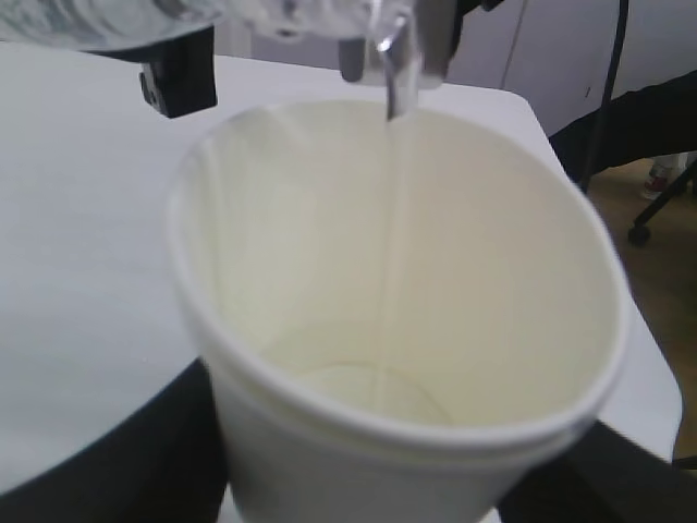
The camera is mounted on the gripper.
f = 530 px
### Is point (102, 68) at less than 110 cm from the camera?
Yes.

